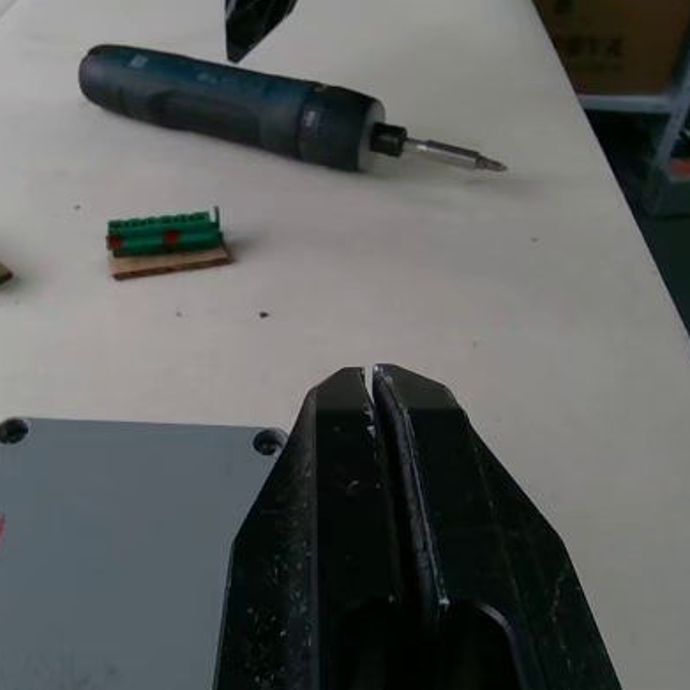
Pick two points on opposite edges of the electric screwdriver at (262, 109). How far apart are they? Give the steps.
Actual span ≈ 22.9 cm
Edge pixels: (82, 64), (503, 169)
Span in the image = √((503 - 82)² + (169 - 64)²) = 434 px
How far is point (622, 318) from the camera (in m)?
0.28
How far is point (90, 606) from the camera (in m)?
0.14
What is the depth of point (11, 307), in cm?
27.7
